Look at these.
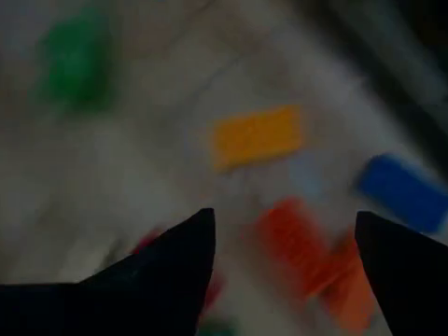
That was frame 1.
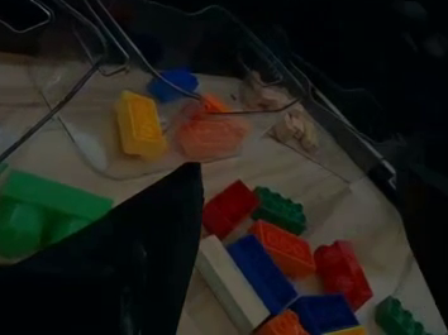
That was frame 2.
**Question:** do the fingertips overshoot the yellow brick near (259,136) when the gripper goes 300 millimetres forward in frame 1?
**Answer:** yes

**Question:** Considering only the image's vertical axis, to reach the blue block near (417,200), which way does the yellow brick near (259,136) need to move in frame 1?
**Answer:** down

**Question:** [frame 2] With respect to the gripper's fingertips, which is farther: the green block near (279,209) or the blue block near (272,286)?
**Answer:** green block

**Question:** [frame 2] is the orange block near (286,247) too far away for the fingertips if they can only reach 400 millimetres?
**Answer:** no

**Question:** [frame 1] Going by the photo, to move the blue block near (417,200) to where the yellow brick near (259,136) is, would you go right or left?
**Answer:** left

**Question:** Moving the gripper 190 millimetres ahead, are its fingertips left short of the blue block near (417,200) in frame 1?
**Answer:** no

